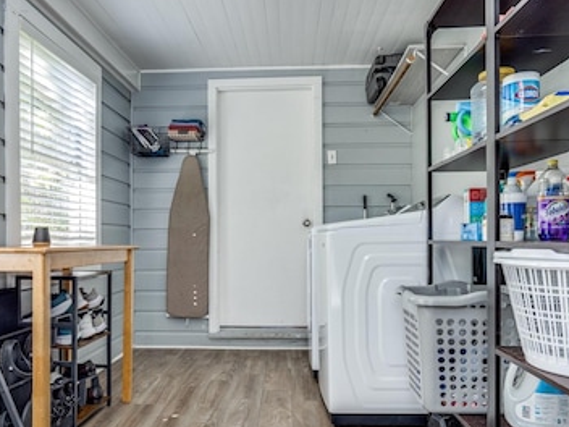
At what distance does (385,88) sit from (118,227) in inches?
83.0

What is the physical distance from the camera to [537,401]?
60.0 inches

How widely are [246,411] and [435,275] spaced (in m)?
1.11

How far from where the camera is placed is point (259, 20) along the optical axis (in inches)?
110

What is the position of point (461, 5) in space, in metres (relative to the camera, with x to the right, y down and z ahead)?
(0.68, -0.80, 1.83)

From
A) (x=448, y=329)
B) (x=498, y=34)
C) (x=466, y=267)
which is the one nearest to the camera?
(x=498, y=34)

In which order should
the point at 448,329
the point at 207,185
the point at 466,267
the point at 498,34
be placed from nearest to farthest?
1. the point at 498,34
2. the point at 448,329
3. the point at 466,267
4. the point at 207,185

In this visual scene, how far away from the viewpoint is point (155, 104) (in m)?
3.55

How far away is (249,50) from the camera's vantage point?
3259mm

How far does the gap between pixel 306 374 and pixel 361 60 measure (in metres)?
2.29

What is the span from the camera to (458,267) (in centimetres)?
202

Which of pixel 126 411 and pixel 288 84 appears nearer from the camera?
pixel 126 411

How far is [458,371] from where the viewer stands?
1.64 meters

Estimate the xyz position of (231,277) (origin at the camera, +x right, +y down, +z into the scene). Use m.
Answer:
(-0.42, 0.50, 3.48)

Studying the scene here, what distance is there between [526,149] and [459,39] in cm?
151

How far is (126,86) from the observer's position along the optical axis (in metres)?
3.40

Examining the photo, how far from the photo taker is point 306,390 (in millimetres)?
2495

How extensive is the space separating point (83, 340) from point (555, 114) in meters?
2.00

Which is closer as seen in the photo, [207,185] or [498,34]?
[498,34]

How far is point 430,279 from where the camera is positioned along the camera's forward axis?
1.97 metres

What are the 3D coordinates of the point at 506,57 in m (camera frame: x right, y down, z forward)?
(0.77, -0.54, 1.65)

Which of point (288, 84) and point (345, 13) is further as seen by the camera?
point (288, 84)

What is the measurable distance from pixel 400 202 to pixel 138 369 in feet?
7.38
